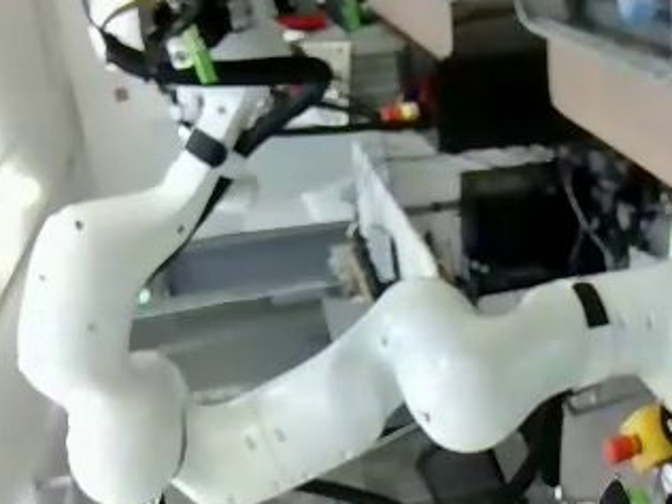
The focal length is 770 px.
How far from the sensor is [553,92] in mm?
882

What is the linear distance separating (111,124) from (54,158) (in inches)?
32.71

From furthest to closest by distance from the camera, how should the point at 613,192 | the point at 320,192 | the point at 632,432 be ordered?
the point at 320,192, the point at 613,192, the point at 632,432

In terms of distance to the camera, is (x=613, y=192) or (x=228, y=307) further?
(x=228, y=307)

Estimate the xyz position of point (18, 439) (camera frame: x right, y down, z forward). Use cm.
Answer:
(-145.4, 84.1, 331.3)

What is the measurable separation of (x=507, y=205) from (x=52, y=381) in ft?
7.821

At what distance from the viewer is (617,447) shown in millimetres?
965

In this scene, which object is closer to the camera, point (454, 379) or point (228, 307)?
point (454, 379)

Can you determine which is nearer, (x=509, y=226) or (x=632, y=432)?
(x=632, y=432)

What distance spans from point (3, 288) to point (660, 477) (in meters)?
3.165

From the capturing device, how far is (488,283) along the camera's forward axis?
2915 mm

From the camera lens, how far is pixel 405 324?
756 millimetres

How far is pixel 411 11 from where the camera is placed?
190.1 centimetres

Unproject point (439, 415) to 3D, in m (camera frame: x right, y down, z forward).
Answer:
(0.093, 0.146, 0.687)

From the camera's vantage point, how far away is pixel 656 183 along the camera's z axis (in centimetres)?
227.3

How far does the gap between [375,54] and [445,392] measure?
150.3 cm

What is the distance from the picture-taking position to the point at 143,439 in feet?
2.265

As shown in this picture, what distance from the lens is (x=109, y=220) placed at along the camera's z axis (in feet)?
2.301

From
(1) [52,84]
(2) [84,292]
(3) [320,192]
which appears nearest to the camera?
(2) [84,292]

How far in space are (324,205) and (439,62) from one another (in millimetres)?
1126

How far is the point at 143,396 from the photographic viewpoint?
2.300 feet

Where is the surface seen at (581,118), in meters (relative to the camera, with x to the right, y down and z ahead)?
(0.266, -0.148, 0.819)

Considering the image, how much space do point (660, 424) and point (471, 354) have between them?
38.9cm
